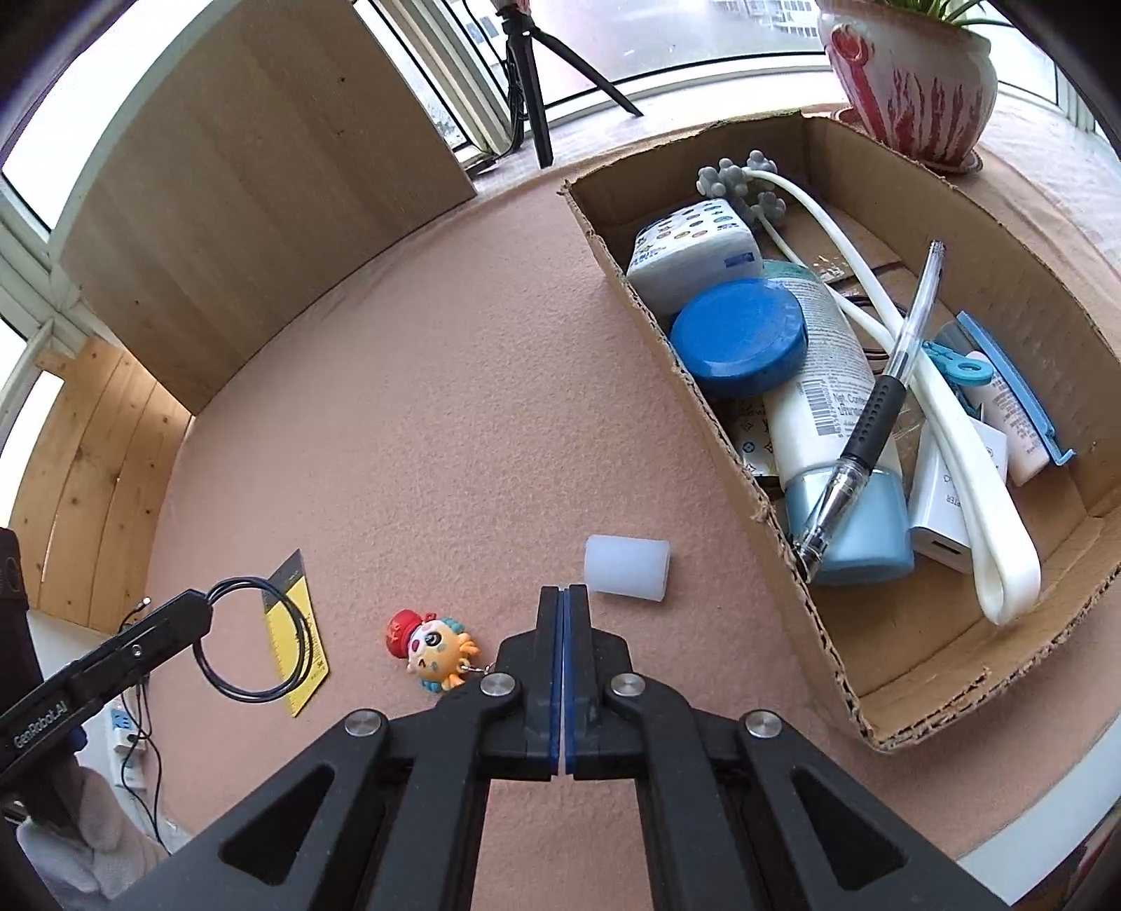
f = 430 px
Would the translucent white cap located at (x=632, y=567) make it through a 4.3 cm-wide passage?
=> Yep.
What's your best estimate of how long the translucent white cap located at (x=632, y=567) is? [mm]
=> About 30 mm.
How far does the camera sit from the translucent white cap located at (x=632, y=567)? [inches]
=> About 5.9 in.
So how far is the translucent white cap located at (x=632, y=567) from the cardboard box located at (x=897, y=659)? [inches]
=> About 4.1 in.
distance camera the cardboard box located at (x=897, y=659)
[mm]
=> About 105 mm.
